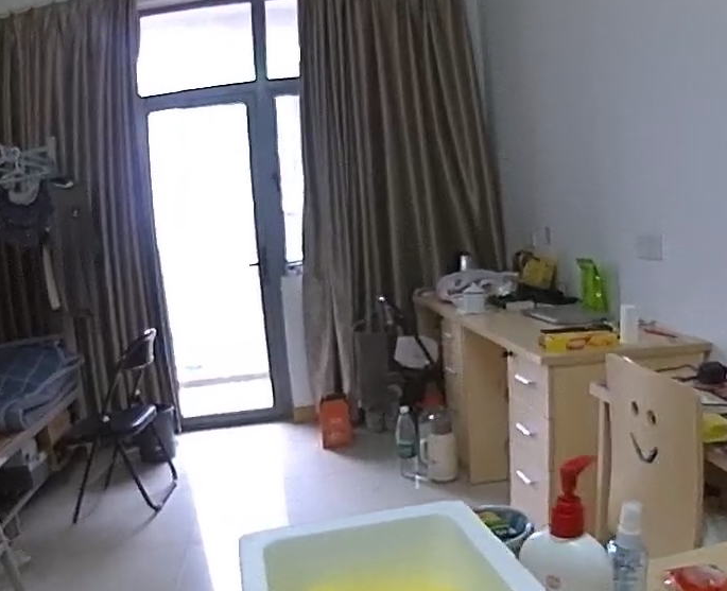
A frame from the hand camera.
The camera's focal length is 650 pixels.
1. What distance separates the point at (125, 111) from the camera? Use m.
3.52 m.
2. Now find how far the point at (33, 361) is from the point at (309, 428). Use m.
1.60 m.
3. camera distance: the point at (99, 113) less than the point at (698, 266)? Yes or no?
No.
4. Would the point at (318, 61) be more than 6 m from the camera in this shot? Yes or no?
No.
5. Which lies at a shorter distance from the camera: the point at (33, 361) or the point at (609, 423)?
The point at (609, 423).
